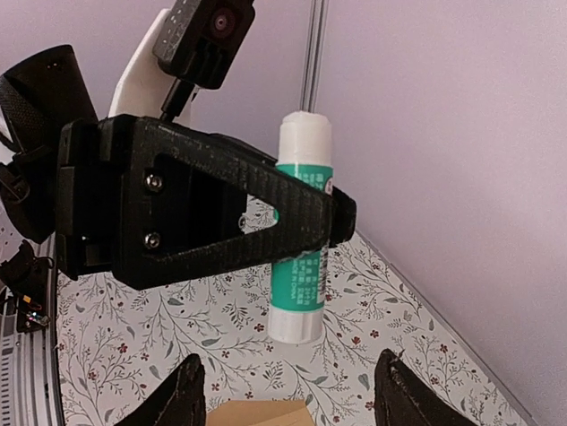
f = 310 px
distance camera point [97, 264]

109 mm

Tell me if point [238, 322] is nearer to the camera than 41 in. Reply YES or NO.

YES

